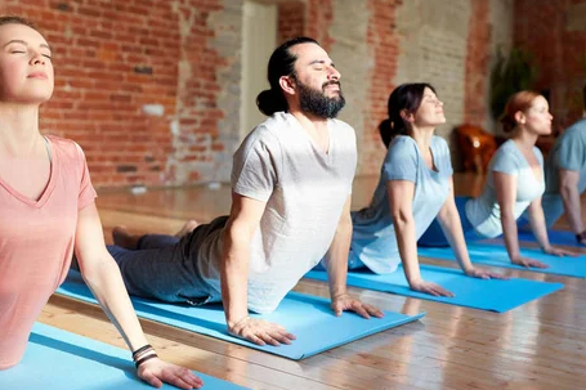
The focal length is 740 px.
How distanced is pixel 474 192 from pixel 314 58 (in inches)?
214

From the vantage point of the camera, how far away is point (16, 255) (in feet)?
5.38

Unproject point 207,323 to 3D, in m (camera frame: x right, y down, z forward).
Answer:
(-0.27, 0.41, 2.35)

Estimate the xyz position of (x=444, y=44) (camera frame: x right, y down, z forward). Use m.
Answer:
(2.30, -2.28, 11.19)

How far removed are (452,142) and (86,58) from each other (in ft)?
22.1

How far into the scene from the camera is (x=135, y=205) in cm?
551

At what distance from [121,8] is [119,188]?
159 cm

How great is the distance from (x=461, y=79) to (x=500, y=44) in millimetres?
1365

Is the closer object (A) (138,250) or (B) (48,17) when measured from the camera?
(A) (138,250)

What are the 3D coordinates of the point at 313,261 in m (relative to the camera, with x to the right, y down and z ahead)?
(0.07, 0.22, 2.43)

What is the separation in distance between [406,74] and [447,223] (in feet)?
24.5

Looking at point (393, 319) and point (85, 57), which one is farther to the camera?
point (85, 57)

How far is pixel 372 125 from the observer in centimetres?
978

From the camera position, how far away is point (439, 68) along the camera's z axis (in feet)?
36.5

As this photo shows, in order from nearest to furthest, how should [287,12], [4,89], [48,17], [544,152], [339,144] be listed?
1. [4,89]
2. [339,144]
3. [48,17]
4. [287,12]
5. [544,152]

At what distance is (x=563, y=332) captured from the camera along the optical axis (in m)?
2.39

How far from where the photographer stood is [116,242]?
3.33 metres

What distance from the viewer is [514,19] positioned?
41.8 ft

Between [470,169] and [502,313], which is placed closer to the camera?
[502,313]

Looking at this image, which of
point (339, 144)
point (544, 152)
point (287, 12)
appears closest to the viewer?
point (339, 144)

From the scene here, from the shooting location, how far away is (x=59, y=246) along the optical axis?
1712mm

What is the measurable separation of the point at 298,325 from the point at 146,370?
0.67m

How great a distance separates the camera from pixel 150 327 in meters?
2.34
